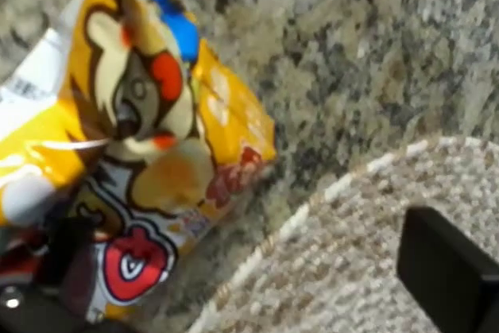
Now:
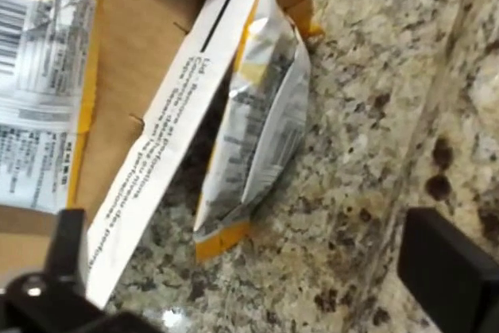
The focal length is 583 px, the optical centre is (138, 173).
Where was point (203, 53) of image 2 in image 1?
out of view
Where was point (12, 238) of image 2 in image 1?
out of view
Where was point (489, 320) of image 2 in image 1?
on the gripper
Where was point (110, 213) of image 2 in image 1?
out of view
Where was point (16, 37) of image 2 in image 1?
out of view
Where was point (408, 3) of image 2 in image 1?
out of view
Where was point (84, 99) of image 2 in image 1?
out of view
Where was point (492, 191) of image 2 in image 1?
out of view
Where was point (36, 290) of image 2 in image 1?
on the gripper
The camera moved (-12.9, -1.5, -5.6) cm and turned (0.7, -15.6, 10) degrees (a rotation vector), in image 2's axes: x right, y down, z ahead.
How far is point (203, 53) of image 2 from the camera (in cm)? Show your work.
In image 1: out of view, so can't triangulate
Depth by eye ≈ 24.2 cm
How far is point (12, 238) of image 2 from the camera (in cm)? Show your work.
In image 1: out of view, so can't triangulate
Depth by eye ≈ 24.8 cm
